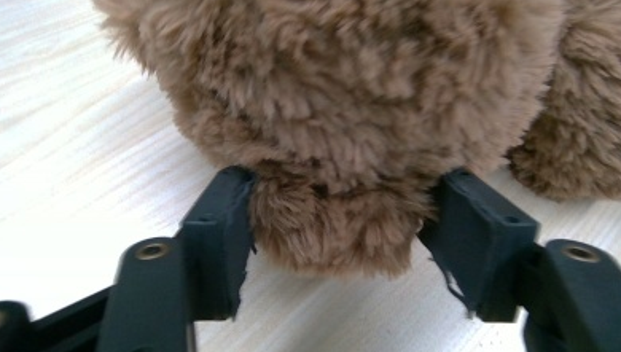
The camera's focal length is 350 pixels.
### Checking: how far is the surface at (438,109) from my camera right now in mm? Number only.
68

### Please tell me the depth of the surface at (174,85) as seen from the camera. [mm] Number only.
77

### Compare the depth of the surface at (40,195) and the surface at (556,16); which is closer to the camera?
surface at (556,16)

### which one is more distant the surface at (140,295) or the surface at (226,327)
surface at (226,327)

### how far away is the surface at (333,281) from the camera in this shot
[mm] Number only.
144

